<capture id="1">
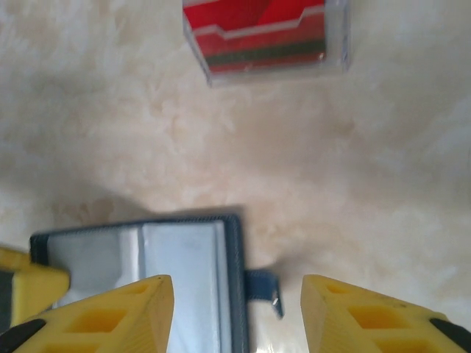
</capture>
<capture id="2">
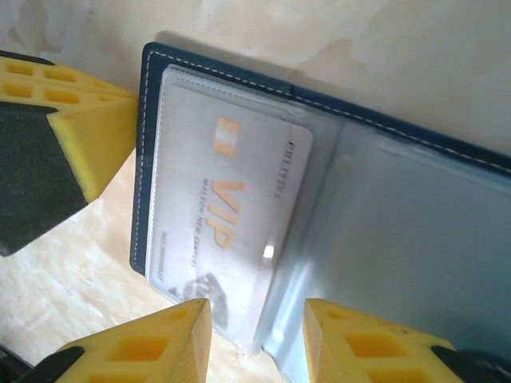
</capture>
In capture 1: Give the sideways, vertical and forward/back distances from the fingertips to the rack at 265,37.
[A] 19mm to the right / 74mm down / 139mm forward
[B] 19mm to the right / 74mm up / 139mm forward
B
